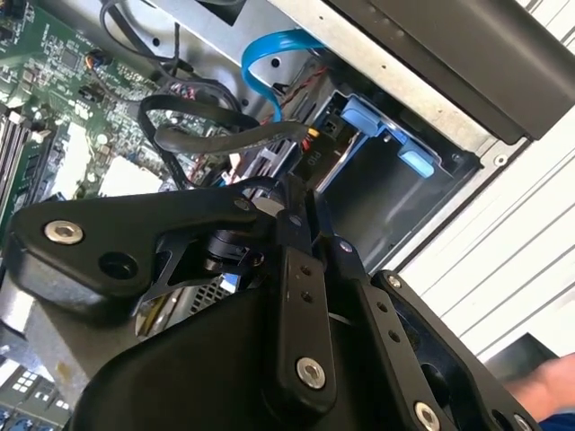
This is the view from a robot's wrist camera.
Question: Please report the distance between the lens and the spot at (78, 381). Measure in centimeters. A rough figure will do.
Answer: 6 cm

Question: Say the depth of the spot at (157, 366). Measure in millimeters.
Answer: 61 mm

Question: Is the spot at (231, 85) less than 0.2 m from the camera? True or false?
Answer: False

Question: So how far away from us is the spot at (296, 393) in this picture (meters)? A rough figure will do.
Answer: 0.06 m

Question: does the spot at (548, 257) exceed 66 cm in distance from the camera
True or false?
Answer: False

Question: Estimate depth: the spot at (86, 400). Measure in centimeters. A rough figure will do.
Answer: 5 cm

